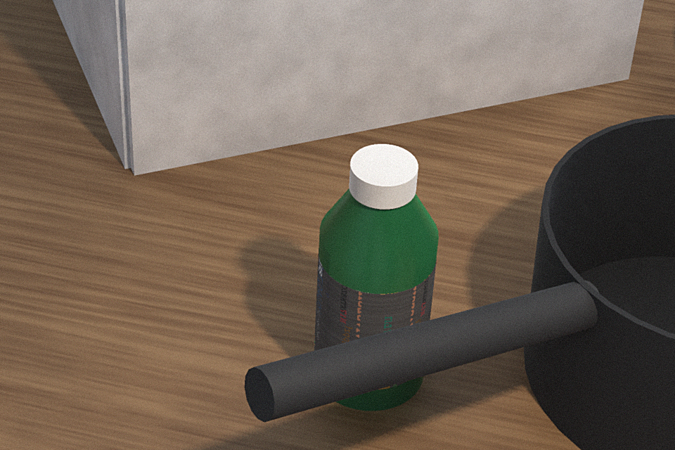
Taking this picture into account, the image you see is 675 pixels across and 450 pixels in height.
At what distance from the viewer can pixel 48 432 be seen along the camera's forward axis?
2.467 ft

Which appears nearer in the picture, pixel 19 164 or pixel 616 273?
pixel 616 273

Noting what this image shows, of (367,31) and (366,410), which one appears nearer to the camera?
(366,410)

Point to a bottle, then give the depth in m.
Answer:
(375, 261), 0.711 m

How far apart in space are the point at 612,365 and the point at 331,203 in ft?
0.751

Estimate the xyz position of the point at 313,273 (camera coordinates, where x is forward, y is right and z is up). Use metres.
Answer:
(0.844, -0.013, -0.025)

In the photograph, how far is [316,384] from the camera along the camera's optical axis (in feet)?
2.037

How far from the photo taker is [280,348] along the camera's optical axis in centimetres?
80.1

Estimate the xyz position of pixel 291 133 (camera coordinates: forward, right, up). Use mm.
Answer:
(921, -26, 52)

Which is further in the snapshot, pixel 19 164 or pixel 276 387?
pixel 19 164

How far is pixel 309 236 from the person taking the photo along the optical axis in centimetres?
86.6

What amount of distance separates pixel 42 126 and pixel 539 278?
13.05 inches

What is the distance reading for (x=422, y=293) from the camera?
2.405 feet

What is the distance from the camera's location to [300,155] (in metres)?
0.920

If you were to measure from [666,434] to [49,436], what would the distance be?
0.284 metres

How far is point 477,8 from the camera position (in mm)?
911

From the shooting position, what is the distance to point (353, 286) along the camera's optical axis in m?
0.721

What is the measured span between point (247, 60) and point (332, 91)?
6.0cm
